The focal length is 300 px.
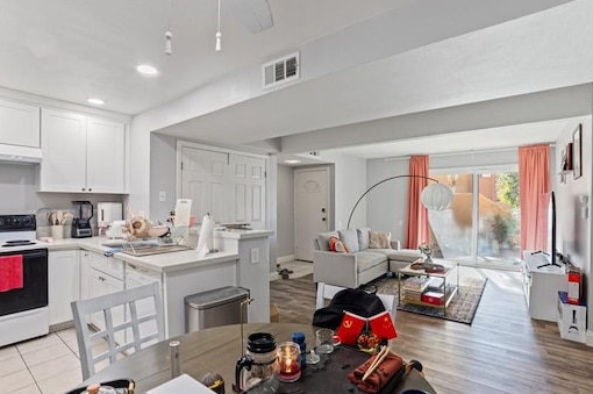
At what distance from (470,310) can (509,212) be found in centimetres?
324

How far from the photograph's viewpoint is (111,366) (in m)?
1.10

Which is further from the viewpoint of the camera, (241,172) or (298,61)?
(241,172)

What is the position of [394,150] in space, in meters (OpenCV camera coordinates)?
(2.07, -0.96, 6.33)

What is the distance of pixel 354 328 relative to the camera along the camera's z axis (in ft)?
3.87

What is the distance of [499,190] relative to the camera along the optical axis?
6.03 m

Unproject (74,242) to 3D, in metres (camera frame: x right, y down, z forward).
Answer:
(-2.37, 0.49, 3.22)

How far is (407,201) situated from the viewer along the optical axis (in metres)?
7.00

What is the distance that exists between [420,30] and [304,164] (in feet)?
16.7

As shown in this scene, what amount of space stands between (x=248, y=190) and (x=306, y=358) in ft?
13.1

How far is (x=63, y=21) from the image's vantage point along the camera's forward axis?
196 centimetres

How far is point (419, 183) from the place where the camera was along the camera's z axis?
6799 millimetres

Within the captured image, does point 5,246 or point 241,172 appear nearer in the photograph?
point 5,246

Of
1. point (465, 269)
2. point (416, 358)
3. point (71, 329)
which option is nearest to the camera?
point (416, 358)

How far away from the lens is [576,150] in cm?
335

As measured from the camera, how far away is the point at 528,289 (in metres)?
3.67

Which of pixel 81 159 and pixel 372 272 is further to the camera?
pixel 372 272

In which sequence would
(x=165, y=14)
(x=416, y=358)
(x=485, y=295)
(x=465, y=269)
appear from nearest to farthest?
(x=165, y=14) → (x=416, y=358) → (x=485, y=295) → (x=465, y=269)

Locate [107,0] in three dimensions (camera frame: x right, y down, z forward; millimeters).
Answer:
(-1074, -1113, 1763)

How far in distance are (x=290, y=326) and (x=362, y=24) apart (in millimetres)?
1819

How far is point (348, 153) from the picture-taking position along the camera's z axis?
6885mm

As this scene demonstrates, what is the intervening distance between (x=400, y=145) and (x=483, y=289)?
2838 mm

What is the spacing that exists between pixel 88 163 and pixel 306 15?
3.15 m
